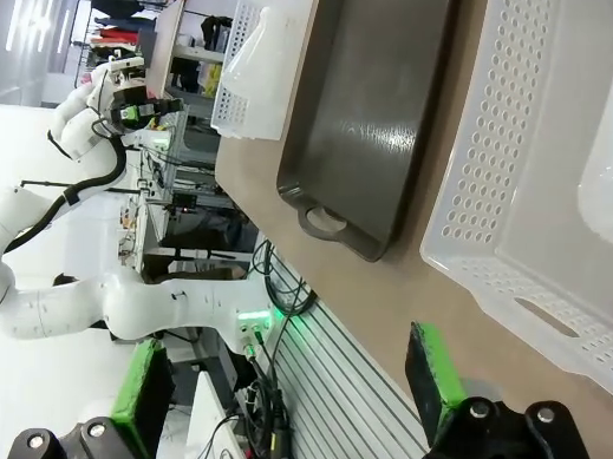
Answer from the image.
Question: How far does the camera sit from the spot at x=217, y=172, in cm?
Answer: Approximately 103.1 cm.

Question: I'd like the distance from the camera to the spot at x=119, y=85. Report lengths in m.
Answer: 0.770 m or so.

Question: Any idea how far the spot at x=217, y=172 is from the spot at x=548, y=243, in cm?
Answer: 85.6 cm

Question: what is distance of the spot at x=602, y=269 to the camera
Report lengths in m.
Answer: Estimated at 0.245 m.

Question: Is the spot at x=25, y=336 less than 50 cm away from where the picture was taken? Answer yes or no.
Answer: no

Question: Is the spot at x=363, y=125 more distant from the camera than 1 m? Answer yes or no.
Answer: no

